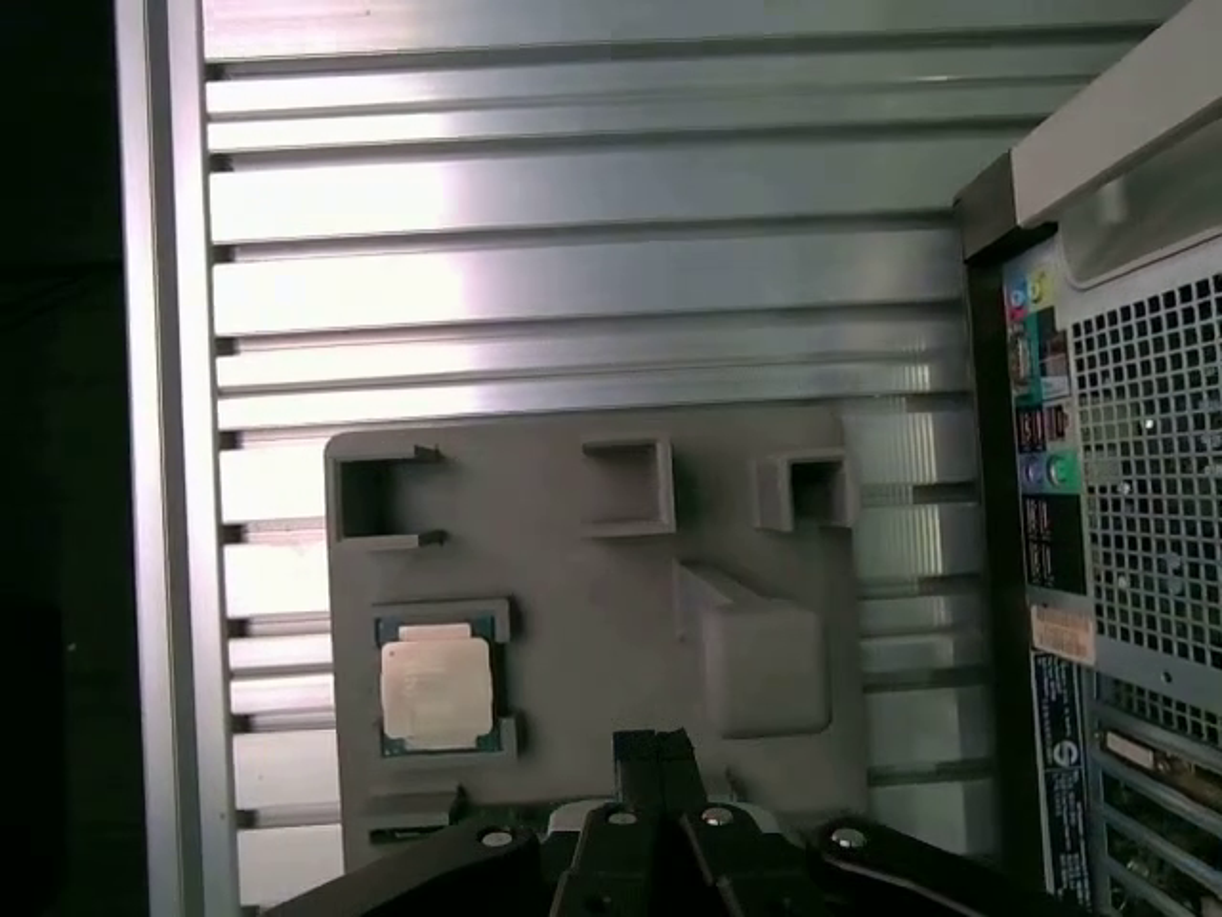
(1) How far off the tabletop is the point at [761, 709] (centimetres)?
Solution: 14.6 centimetres
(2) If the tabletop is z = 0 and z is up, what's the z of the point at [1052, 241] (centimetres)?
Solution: 5.1 centimetres
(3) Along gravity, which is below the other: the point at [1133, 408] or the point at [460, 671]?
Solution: the point at [460, 671]
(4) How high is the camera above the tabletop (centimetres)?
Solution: 32.3 centimetres
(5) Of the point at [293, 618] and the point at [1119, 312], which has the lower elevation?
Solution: the point at [293, 618]
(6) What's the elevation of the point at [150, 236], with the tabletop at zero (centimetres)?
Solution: 0.0 centimetres
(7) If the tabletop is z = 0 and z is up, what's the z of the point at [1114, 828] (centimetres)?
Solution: 3.1 centimetres
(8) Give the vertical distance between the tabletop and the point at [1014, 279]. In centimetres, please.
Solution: 2.6 centimetres
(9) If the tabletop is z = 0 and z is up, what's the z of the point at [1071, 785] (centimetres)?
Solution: 1.7 centimetres
